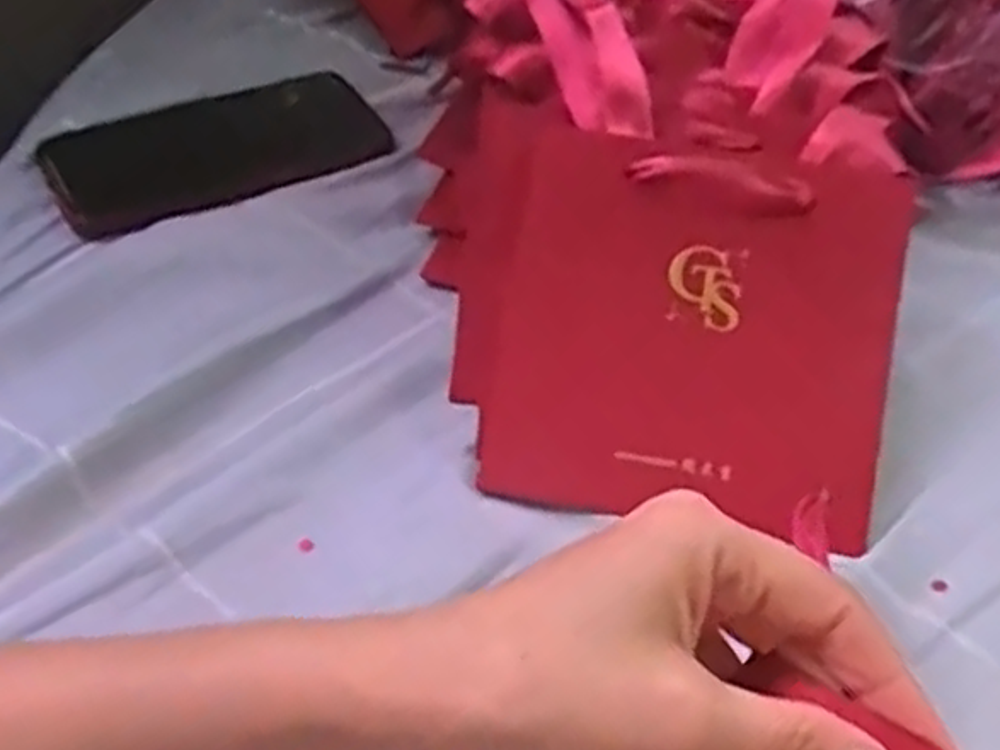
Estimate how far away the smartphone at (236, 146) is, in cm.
53.9
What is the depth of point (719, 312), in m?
0.393
